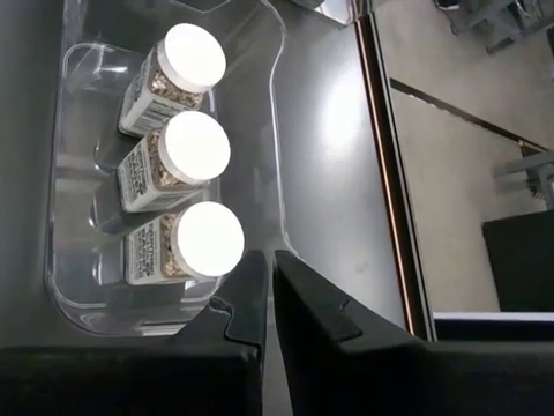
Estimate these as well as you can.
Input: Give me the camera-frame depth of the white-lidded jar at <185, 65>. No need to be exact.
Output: About 25 cm
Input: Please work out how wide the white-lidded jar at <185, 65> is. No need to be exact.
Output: About 5 cm
